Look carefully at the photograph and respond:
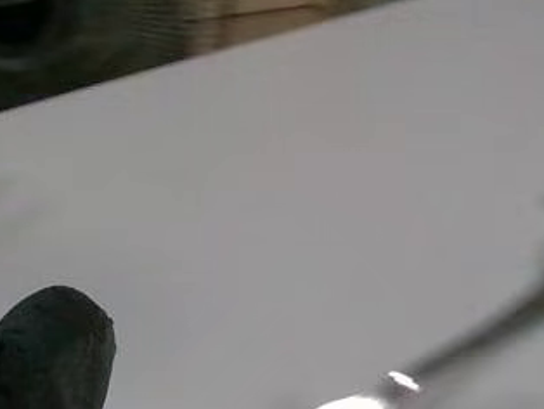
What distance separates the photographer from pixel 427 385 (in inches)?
9.46

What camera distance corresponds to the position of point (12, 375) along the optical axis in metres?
0.072

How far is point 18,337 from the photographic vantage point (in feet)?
0.249

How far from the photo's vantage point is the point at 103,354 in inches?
3.59

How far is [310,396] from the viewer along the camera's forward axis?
23.9cm

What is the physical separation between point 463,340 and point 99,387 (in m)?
0.194

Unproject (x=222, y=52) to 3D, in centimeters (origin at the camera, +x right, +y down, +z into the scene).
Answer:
(-3.6, -11.1, 53.4)

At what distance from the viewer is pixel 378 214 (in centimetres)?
34.0

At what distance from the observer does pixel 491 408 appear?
0.230 metres

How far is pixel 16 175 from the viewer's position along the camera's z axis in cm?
39.6

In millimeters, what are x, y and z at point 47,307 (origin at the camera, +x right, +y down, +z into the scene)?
(-26, 12, 82)

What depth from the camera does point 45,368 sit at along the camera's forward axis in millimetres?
75

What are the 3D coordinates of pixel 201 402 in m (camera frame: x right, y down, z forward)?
(-0.024, 0.068, 0.237)
